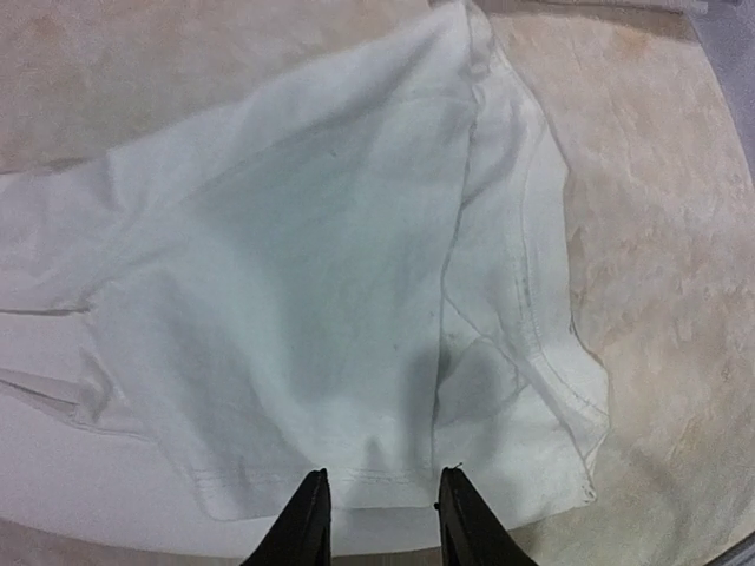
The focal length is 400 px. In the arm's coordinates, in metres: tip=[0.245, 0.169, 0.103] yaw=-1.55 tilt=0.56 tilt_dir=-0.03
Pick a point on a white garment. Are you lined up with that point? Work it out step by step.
White garment: at (276, 262)
Spot straight below the gripper: (377, 417)
Gap right in the image ≈ -0.047 m
Gap up in the image ≈ 0.074 m
Image right, in the arm's axes = (cos(yaw), sin(yaw)) = (cos(-1.55), sin(-1.55)) = (0.021, -1.000)
Image up, in the arm's axes = (-sin(yaw), cos(yaw)) = (1.000, 0.021)
Move = gap right * image right + gap up * image up = -0.047 * (0.021, -1.000) + 0.074 * (1.000, 0.021) = (0.073, 0.049) m
New position = tip + move = (0.245, 0.169) + (0.073, 0.049) = (0.318, 0.218) m
Length of the move = sqrt(0.073^2 + 0.049^2) = 0.088 m
Lined up (within 0.02 m)? 0.088 >= 0.02, so no
